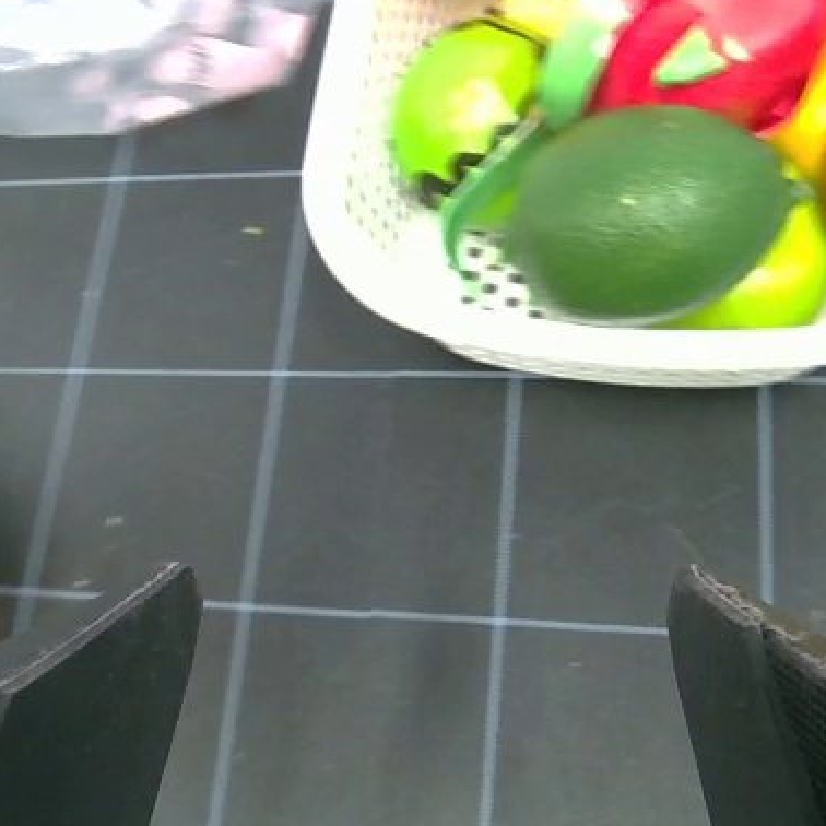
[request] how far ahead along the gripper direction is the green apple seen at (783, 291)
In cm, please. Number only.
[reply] 15.9
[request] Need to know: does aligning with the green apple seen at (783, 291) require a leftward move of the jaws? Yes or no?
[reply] no
